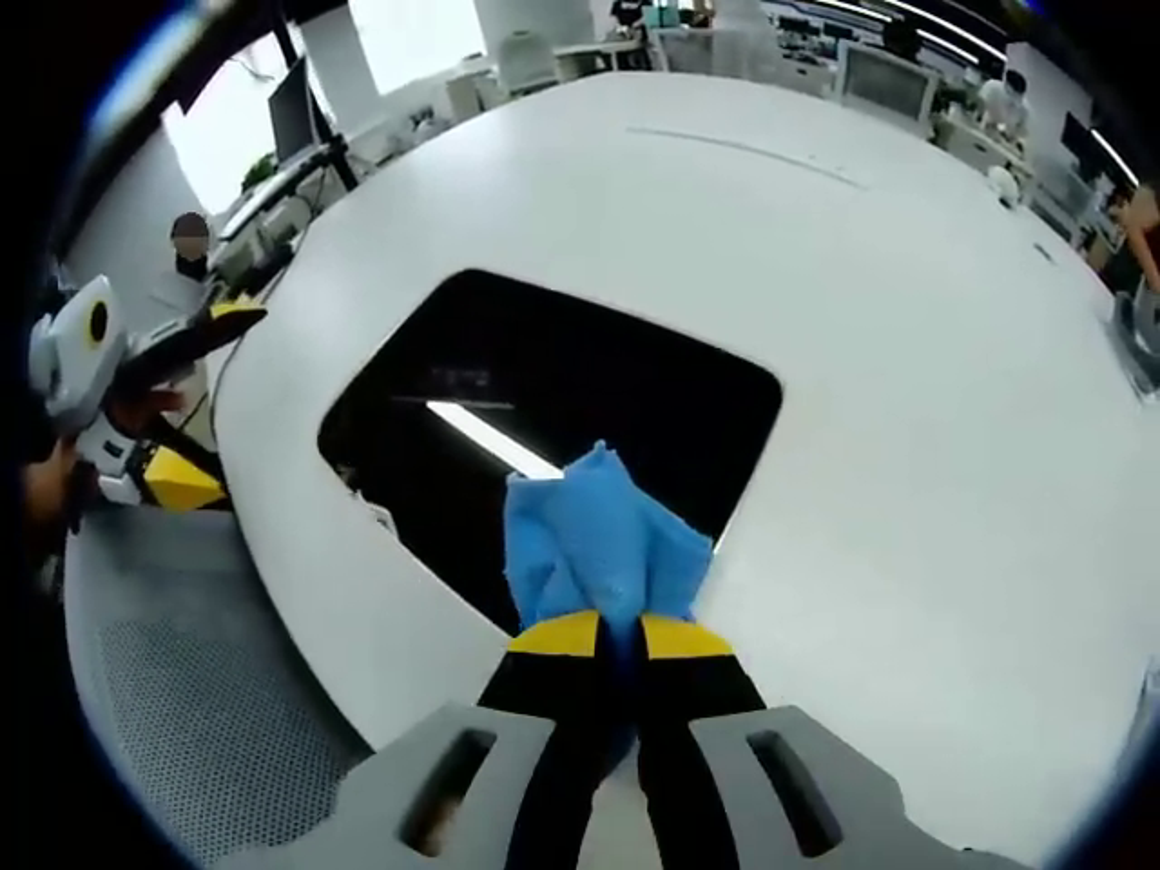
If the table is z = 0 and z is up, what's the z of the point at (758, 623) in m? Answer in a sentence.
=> It's 0.00 m up.
